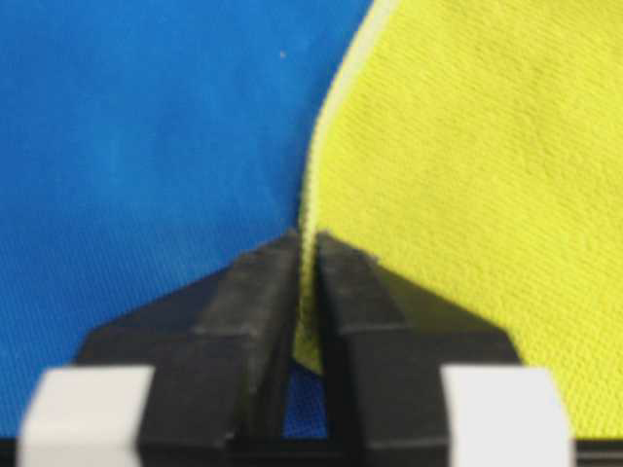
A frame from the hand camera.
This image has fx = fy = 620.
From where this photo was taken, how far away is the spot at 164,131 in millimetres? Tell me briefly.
Close to 162 mm.
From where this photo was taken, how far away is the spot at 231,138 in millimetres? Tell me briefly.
Close to 161 mm.
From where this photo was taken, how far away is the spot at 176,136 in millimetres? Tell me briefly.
Close to 162 mm.
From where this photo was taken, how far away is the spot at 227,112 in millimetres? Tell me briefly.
Close to 163 mm.
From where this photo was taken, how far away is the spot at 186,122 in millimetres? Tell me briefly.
Close to 163 mm.
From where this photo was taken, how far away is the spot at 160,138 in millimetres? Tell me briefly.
Close to 162 mm.
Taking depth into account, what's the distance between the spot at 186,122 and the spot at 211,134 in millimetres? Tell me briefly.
approx 8 mm
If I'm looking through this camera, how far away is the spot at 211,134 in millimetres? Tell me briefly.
Depth: 161 mm.
